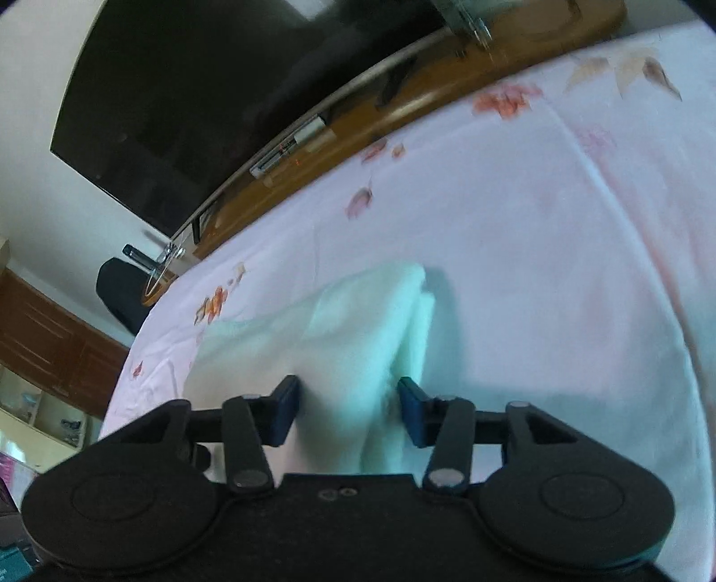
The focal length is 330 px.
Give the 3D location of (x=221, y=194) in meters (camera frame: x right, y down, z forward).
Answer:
(-0.441, -0.376, 1.047)

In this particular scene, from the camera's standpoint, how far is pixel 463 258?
0.18 meters

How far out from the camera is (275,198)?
0.84 m

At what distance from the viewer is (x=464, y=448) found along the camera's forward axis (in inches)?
2.64

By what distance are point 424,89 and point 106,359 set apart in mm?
3084

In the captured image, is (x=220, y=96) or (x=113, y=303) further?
(x=113, y=303)

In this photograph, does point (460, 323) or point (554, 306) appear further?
point (460, 323)

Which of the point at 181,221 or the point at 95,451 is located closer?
the point at 95,451

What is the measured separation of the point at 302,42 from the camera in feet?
1.90

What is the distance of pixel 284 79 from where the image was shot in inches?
26.16

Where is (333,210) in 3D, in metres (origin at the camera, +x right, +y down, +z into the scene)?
(-0.016, -0.093, 0.323)

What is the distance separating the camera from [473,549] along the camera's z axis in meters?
0.04

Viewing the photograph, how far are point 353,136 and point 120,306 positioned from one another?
2.07 m

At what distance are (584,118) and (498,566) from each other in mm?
263

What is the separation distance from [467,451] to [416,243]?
6.60 inches

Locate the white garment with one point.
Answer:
(358, 331)

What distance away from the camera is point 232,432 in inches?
2.91

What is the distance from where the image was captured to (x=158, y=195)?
101.0 cm
